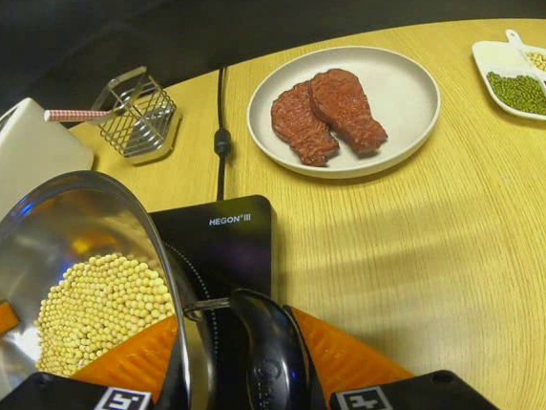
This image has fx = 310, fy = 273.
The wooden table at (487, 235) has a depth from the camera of 19.8 cm.
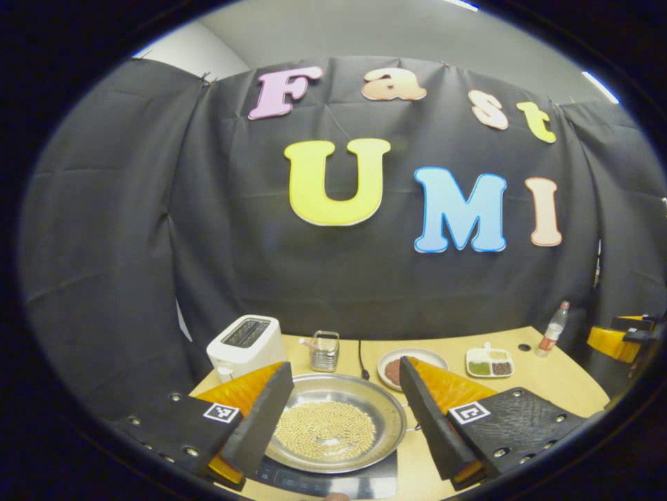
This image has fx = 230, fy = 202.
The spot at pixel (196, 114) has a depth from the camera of 73.2 cm.
